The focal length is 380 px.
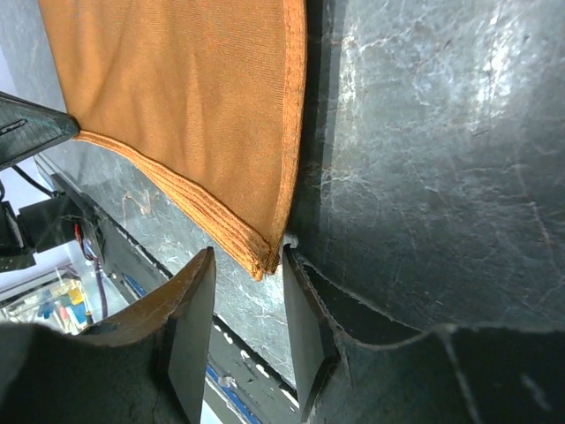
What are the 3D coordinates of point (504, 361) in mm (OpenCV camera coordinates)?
(19, 13, 34)

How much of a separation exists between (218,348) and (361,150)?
0.200 meters

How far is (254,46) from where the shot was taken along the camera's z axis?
0.406 feet

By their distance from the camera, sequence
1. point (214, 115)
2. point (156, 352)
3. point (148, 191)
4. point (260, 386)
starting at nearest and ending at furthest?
point (156, 352), point (214, 115), point (260, 386), point (148, 191)

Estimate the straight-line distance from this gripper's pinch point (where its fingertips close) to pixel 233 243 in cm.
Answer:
2.6

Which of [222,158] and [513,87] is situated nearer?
[513,87]

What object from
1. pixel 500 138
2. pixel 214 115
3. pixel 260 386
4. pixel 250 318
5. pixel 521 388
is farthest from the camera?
pixel 260 386

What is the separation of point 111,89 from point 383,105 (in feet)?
0.635

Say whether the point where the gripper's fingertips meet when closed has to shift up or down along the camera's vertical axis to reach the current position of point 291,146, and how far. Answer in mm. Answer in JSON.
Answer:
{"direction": "up", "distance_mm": 38}

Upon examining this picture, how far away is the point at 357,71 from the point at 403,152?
24 millimetres

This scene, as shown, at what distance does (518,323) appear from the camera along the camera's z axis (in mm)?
92

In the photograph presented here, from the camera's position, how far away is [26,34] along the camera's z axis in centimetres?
37.6

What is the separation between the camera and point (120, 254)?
388 mm

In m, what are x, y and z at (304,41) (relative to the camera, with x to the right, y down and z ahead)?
(0.006, -0.047, 0.105)

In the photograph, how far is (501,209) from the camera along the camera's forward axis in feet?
0.282

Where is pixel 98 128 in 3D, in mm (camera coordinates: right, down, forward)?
(-133, -60, 266)

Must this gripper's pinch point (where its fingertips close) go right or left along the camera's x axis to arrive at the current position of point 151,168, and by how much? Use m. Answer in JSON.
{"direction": "left", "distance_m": 0.064}

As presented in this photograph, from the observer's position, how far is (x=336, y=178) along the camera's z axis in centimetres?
11.9

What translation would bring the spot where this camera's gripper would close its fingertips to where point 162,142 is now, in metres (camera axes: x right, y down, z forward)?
(-0.051, -0.054, 0.051)

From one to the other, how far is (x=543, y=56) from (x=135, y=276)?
372 millimetres

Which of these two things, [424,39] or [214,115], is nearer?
[424,39]

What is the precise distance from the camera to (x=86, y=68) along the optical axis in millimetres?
247

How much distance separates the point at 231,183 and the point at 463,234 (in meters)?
0.094

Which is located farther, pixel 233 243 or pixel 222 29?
pixel 233 243

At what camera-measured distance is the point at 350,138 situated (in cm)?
11.0

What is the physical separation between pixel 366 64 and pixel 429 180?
1.30 inches

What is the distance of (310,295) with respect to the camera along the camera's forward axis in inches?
3.81
